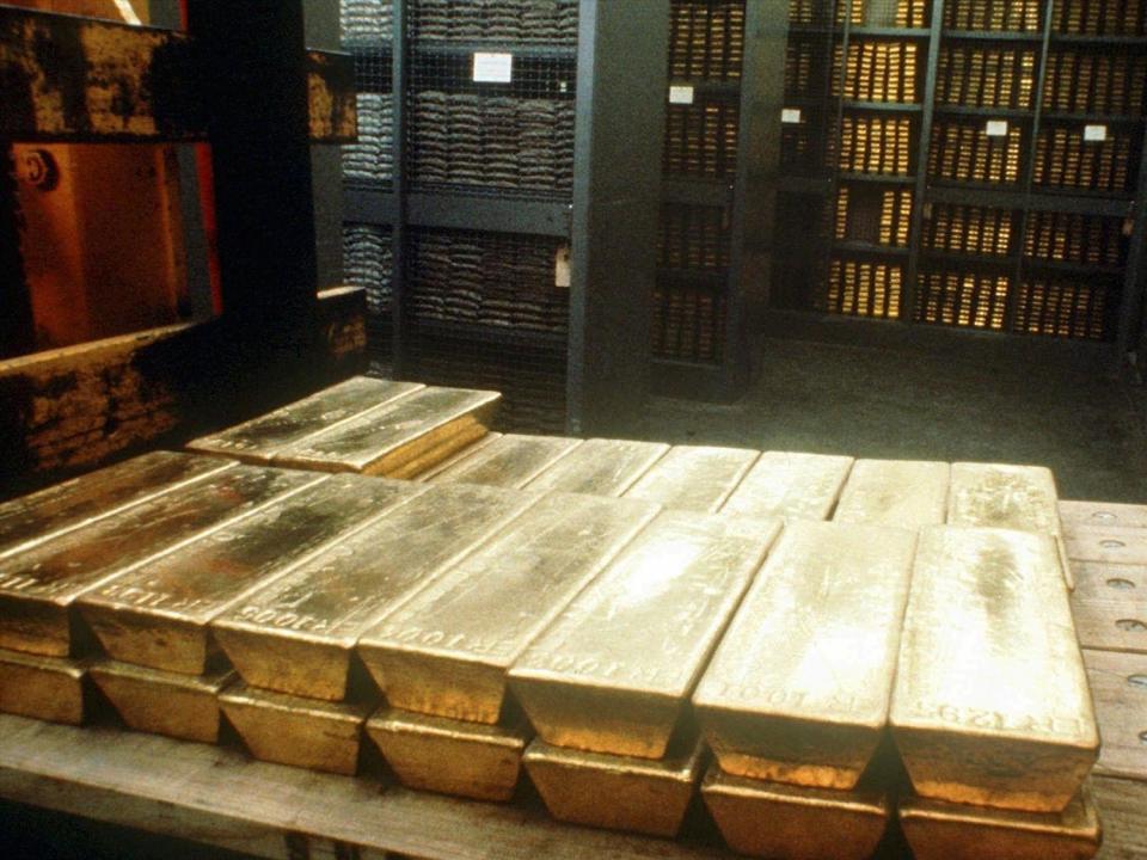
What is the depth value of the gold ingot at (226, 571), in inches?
38.6 inches, roughly.
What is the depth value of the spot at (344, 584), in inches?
37.9 inches, roughly.
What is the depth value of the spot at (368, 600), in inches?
37.1 inches, roughly.
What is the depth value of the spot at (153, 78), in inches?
46.5 inches, roughly.
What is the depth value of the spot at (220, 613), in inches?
36.4 inches, roughly.
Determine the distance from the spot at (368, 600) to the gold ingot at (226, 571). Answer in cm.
Around 9.7 centimeters, point to point.
